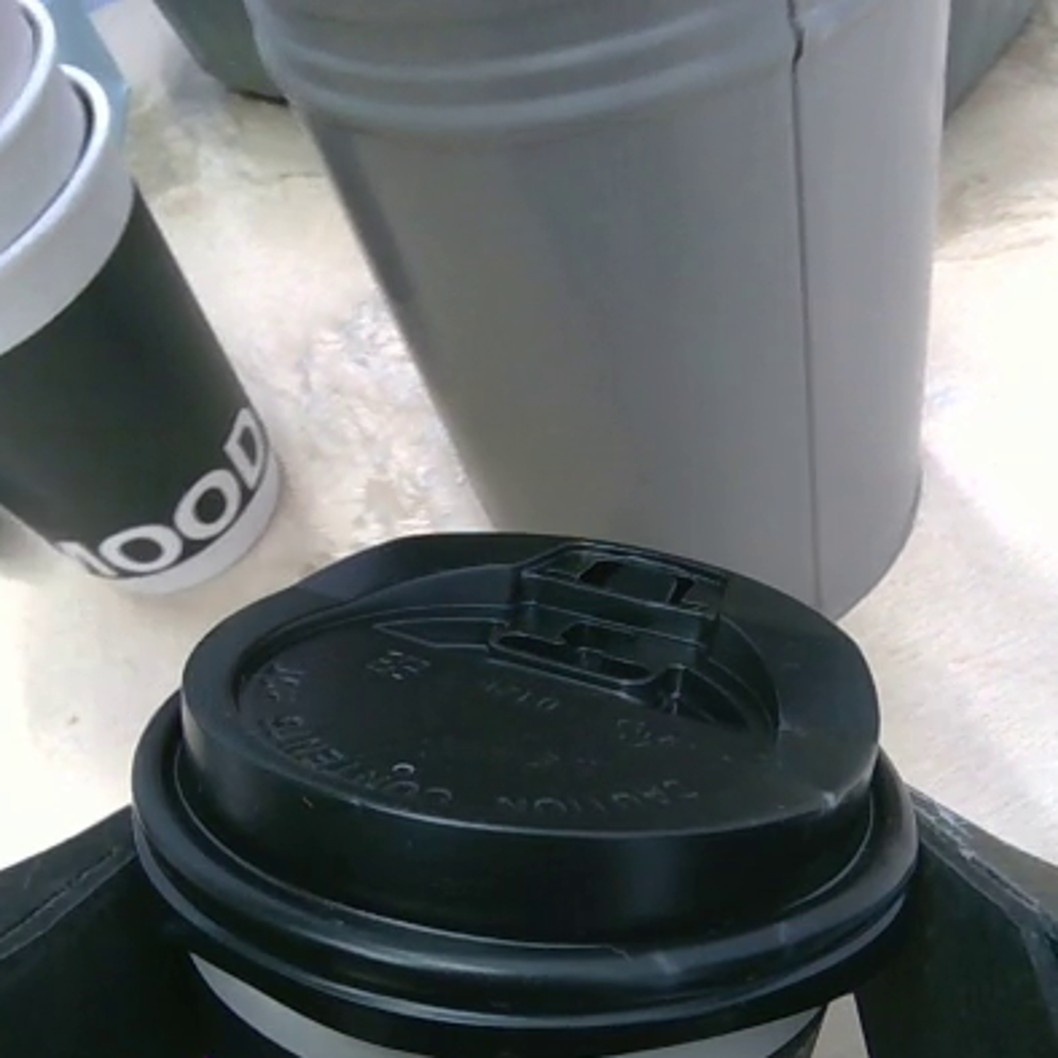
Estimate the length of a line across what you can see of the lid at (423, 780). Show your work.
True span ≈ 7.5 cm
Edges: (135, 793), (878, 762)
Span in the image = √((878 − 135)² + (793 − 762)²) = 744 px
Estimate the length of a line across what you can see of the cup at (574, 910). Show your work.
True span ≈ 6.9 cm
Edges: (167, 910), (898, 910)
Span in the image = 898 − 167 = 731 px
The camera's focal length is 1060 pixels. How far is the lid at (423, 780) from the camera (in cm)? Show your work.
Depth = focal length × true span ÷ span in the image = 1060 × 7.5 ÷ 744 = 10.7 cm
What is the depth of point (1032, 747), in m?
0.21
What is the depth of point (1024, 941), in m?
0.09
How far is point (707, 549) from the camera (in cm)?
20.9
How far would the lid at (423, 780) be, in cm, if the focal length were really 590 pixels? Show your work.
Depth = focal length × true span ÷ span in the image = 590 × 7.5 ÷ 744 = 5.9 cm
